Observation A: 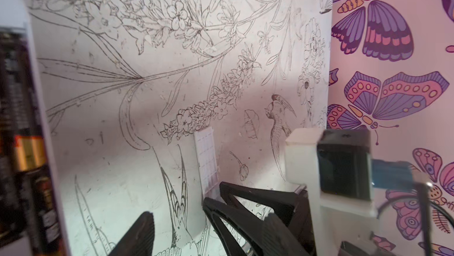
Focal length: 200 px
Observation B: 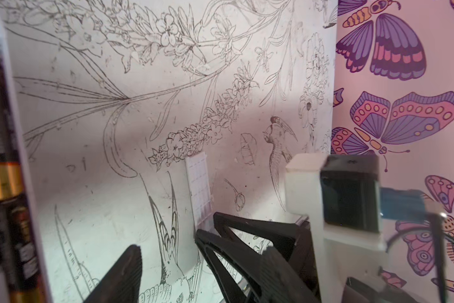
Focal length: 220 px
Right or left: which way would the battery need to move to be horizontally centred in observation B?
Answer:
right
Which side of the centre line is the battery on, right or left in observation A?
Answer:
left
